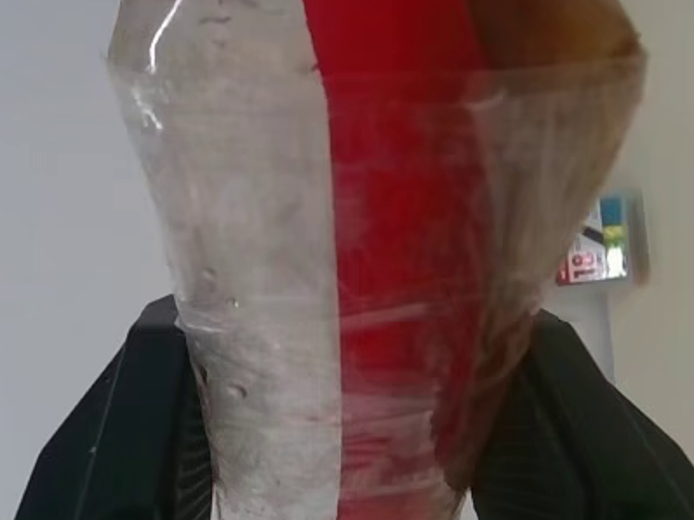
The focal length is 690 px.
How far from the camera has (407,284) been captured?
0.06 m

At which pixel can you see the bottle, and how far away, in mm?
(367, 256), 60 mm

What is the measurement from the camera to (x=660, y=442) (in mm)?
69

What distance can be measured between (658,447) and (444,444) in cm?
2.0

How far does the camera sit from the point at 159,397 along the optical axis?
2.61 inches

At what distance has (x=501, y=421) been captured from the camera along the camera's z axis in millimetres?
77

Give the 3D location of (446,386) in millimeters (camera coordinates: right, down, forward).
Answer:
(10, 12, 69)

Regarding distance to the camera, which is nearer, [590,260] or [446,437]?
[446,437]

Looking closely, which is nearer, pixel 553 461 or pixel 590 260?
pixel 553 461

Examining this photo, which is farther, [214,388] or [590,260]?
[590,260]

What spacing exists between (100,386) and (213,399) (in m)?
0.01

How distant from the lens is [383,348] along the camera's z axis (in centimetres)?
6.4

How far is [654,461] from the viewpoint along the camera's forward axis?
6.7cm

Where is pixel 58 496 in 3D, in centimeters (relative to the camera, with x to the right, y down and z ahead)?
(-2.6, 2.1, 6.0)

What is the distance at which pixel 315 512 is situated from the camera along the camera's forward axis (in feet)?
0.26

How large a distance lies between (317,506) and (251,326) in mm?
27

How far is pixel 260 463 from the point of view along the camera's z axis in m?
0.07
